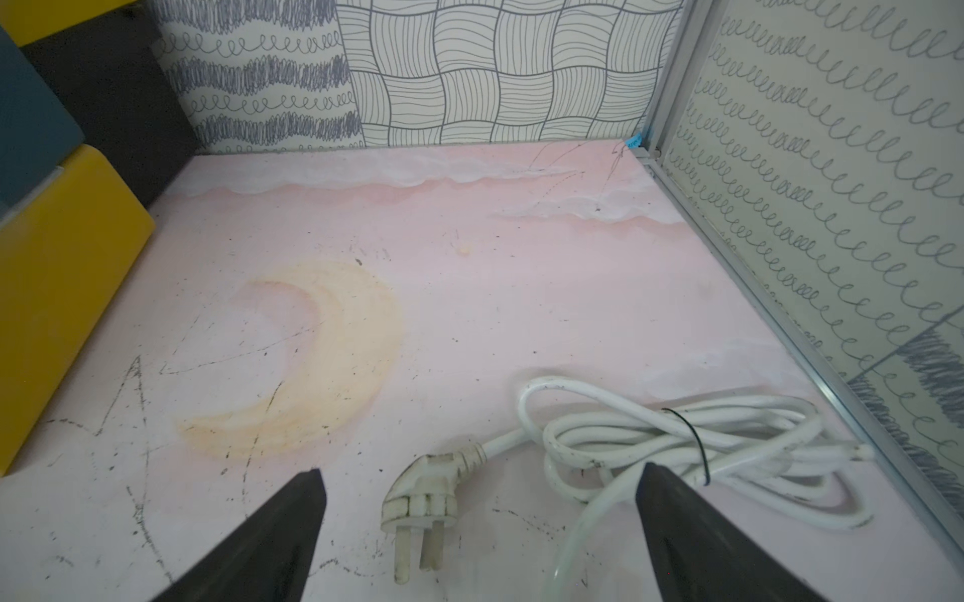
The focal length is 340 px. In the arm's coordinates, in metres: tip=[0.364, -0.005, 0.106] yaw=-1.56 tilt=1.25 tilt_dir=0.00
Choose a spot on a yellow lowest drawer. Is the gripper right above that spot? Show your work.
Yellow lowest drawer: pixel (98, 241)
Where the gripper would land: (475, 556)
Offset right in the image ≈ -0.275 m
Offset up in the image ≈ 0.164 m
Image right, in the arm's axes = (cos(yaw), sin(yaw)) = (cos(-1.56), sin(-1.56)) = (0.011, -1.000)
Image up, in the arm's axes = (-sin(yaw), cos(yaw)) = (1.000, 0.011)
Move = offset right × image right + offset up × image up = -0.275 × (0.011, -1.000) + 0.164 × (1.000, 0.011) = (0.161, 0.277) m
New position = tip + move = (0.364, -0.005) + (0.161, 0.277) = (0.525, 0.272) m
Distance to move = √(0.161² + 0.277²) = 0.320 m
Lined up (within 0.02 m)? 0.320 ≥ 0.02, so no
